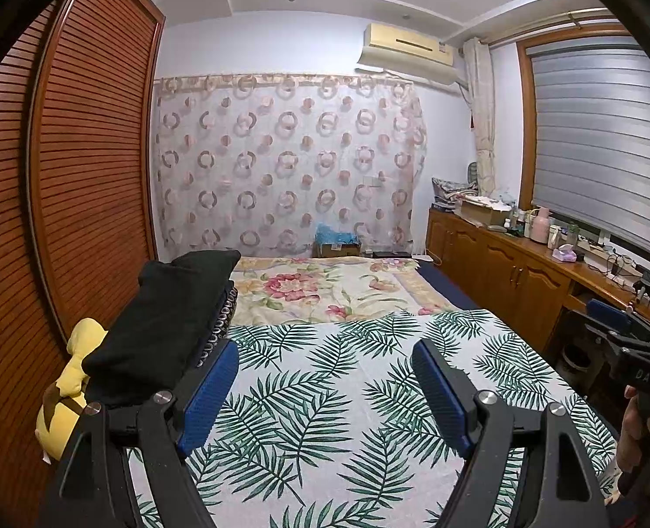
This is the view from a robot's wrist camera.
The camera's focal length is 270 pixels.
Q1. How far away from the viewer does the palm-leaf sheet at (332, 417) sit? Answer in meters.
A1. 0.28 m.

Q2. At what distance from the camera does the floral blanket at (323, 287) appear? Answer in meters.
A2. 1.19 m.

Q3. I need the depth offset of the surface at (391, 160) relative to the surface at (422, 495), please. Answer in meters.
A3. 1.82 m.

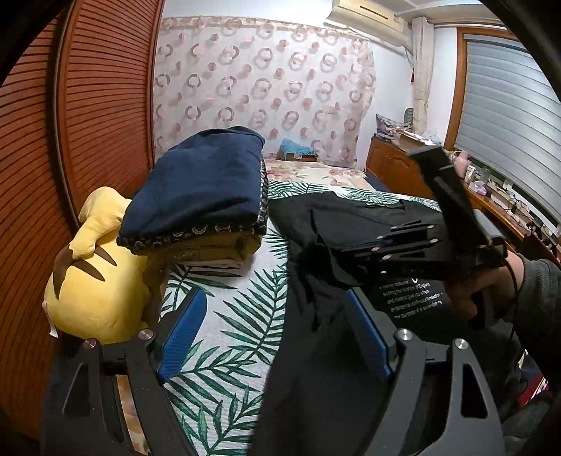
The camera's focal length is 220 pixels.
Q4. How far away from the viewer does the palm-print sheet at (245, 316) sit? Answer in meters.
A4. 0.18 m.

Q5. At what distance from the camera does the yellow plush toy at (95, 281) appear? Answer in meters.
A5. 0.27 m.

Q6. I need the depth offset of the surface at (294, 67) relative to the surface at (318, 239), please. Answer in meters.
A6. 1.25 m.

